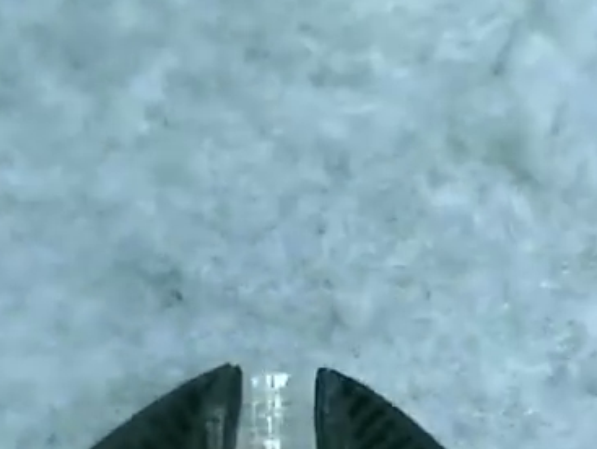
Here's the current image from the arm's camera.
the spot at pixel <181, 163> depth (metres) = 0.12
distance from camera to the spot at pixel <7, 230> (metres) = 0.12
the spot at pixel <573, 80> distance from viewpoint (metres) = 0.12
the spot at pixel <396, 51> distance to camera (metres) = 0.12
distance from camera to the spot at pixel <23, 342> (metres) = 0.13
